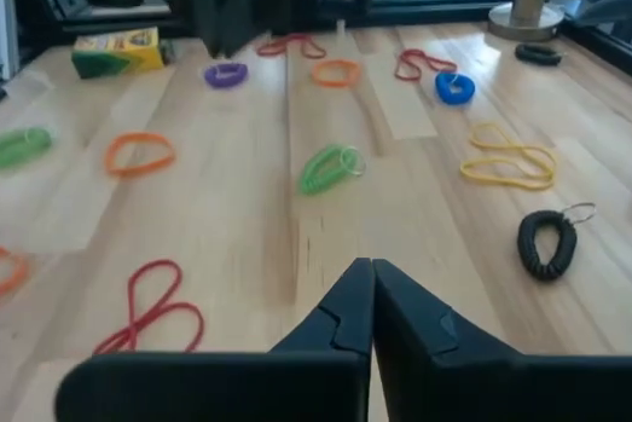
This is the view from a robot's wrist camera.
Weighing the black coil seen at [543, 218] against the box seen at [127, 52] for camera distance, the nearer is the black coil.
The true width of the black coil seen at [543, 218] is 35 mm.
